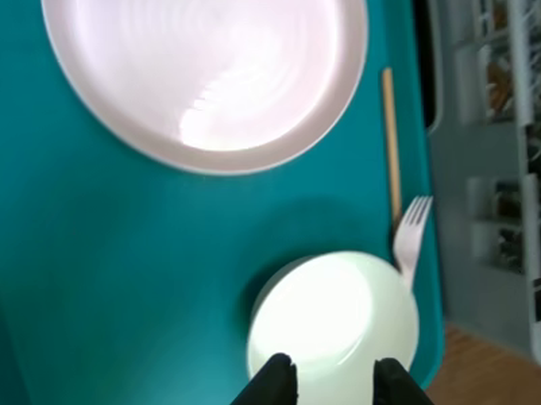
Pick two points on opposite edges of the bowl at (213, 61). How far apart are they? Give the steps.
Real size ≈ 17.5 cm
Opposite edges: (65, 74), (360, 74)
Size in the image = 360 - 65 = 295 px
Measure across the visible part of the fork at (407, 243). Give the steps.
Real size ≈ 5.9 cm
Opposite edges: (400, 273), (419, 197)
Size in the image = √((419 - 400)² + (273 - 197)²) = 78 px
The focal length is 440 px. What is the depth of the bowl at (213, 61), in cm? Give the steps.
Distance from the camera = focal length · real size / size in the image = 440 · 17.5 / 295 = 26.1 cm
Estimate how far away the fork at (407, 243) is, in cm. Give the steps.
Distance from the camera = focal length · real size / size in the image = 440 · 5.9 / 78 = 33.3 cm
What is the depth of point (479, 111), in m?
0.28
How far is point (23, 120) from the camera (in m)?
0.24
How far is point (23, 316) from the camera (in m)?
0.26
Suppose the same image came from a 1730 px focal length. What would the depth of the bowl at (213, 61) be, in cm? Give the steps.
Distance from the camera = focal length · real size / size in the image = 1730 · 17.5 / 295 = 102.6 cm
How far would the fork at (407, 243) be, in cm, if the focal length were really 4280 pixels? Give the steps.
Distance from the camera = focal length · real size / size in the image = 4280 · 5.9 / 78 = 323.7 cm
